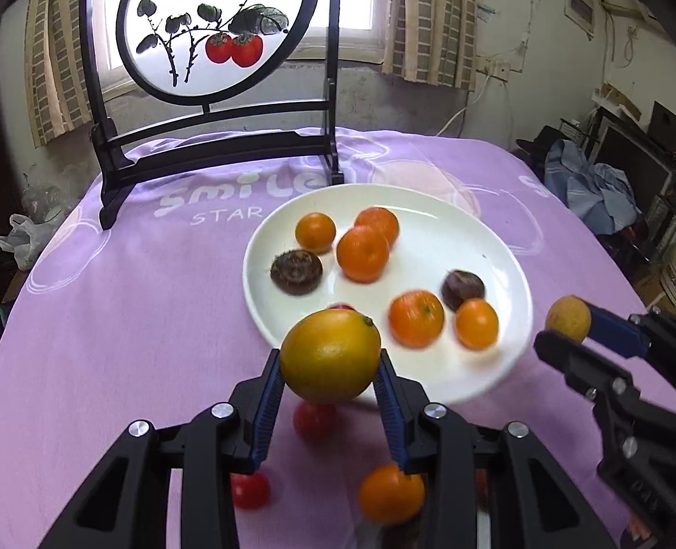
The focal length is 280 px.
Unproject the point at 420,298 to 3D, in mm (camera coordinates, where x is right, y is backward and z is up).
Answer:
(58, -194, -17)

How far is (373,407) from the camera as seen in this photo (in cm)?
17.8

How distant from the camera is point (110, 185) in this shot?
30.7cm

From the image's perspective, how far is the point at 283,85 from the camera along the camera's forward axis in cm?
80.6

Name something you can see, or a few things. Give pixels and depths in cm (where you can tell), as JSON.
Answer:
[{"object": "white plate", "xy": [493, 241], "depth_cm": 27.1}, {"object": "purple cloth", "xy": [124, 307], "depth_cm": 21.3}, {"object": "large yellow-orange fruit", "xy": [330, 355], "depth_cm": 9.3}, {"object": "black-framed painted screen", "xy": [212, 44]}]

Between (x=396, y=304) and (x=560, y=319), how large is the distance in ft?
0.38

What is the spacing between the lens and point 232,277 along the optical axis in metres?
0.25

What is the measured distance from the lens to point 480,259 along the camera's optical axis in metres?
0.28

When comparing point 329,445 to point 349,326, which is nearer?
point 349,326

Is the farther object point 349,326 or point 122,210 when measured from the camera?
point 122,210

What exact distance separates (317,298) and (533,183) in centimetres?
47.7

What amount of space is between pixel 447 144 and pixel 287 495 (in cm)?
59.3

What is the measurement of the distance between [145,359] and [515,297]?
32.4cm

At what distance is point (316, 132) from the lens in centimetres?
48.4

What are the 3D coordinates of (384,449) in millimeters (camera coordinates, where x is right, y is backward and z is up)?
(31, -158, -113)

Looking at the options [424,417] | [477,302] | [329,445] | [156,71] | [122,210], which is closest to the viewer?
[424,417]

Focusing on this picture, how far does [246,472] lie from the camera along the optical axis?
60mm

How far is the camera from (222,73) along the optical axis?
270 mm
